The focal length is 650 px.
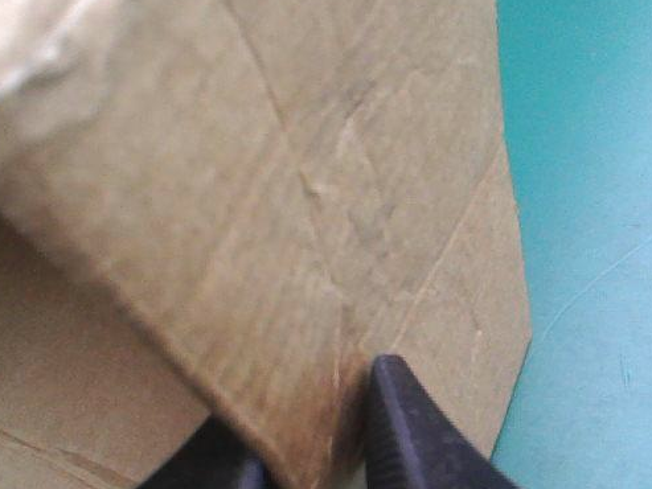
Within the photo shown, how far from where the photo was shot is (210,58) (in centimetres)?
7.1

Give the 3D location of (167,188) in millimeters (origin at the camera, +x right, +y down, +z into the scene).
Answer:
(-17, -6, 69)

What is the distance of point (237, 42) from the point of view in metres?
0.074

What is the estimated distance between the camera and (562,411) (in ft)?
0.682

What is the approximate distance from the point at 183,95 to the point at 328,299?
0.136 ft

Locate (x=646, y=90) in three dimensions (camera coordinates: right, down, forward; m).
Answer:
(0.130, -0.063, 0.268)

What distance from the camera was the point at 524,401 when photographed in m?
0.213

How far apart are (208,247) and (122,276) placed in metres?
0.012

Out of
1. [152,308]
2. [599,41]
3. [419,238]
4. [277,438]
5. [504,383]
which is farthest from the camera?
[599,41]

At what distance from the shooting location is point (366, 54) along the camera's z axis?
3.76 inches

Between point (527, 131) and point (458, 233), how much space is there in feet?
0.508

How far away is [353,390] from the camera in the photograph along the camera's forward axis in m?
0.110

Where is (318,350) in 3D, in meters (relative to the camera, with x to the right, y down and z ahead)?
(-0.001, 0.016, 0.098)

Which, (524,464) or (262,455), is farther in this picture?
(524,464)

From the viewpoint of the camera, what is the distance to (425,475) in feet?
0.264

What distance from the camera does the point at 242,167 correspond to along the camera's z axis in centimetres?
7.8

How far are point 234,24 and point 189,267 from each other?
2.8 centimetres

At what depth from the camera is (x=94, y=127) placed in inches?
2.38

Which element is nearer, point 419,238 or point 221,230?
point 221,230

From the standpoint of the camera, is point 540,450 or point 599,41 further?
point 599,41

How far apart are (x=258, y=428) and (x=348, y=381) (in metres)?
0.024

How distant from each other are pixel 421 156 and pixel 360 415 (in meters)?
0.047

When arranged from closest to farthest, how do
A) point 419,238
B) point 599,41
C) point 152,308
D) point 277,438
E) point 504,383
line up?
point 152,308 → point 277,438 → point 419,238 → point 504,383 → point 599,41
